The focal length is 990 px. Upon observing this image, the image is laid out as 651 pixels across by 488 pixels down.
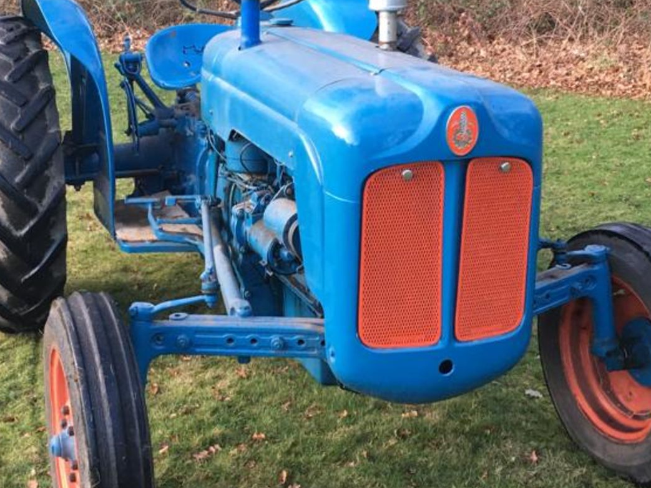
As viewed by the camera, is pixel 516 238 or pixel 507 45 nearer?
pixel 516 238

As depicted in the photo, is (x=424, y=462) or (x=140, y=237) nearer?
(x=424, y=462)

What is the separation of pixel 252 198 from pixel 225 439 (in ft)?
2.48

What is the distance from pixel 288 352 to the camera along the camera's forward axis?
2395 mm

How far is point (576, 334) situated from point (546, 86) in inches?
233

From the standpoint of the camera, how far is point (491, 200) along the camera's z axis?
2290 mm

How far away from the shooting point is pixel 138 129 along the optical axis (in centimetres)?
406

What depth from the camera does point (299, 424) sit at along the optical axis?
3.16 meters

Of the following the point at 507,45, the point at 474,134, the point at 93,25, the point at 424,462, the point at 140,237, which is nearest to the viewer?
the point at 474,134

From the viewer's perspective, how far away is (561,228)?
16.1ft

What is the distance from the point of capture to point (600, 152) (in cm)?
640

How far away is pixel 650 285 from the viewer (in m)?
2.69

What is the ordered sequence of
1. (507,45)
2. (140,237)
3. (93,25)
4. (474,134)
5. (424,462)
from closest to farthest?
(474,134) < (424,462) < (140,237) < (507,45) < (93,25)

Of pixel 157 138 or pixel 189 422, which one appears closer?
pixel 189 422

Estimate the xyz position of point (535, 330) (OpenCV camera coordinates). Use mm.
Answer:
(819, 335, 3947)

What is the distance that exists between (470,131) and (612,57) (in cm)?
710

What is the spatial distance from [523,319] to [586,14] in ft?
25.5

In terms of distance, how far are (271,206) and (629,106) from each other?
226 inches

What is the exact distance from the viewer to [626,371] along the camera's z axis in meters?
2.93

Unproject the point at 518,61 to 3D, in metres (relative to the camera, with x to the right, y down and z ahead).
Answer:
(1.81, -1.71, 9.25)

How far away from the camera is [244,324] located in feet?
7.83

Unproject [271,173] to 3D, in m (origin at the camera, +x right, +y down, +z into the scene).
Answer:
(-0.16, -0.21, 2.93)

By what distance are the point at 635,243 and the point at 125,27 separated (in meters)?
9.32
